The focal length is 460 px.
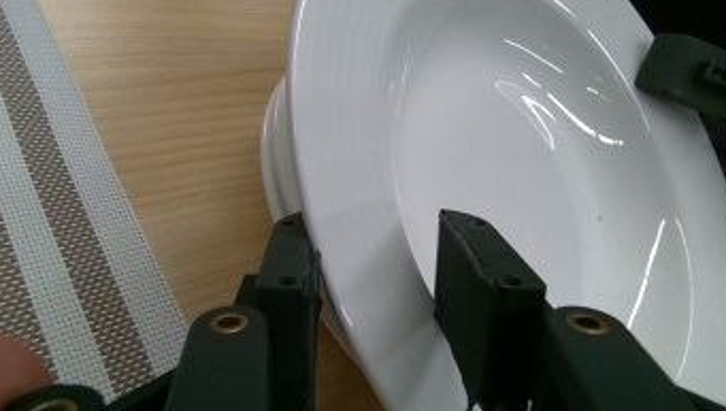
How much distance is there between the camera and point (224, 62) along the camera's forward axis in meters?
0.23

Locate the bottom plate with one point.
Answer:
[273,148]

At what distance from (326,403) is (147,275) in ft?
0.24

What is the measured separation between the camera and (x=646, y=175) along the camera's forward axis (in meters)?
0.21

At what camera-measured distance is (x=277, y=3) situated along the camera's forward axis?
0.29 m

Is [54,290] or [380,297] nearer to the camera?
[380,297]

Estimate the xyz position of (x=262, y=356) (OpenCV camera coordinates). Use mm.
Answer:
(-13, 20, 60)

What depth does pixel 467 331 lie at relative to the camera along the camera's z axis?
83mm

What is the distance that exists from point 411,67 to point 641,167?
0.12 meters

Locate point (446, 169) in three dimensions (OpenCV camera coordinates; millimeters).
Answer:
(30, -13, 171)

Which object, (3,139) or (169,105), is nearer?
(3,139)

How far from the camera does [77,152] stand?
0.16 m

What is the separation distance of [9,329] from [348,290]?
0.10m

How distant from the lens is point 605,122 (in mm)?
207

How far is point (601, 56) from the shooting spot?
0.20 metres

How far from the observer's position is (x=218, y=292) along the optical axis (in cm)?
15.3

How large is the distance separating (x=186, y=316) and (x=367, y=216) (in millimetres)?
80

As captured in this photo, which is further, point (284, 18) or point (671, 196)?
point (284, 18)
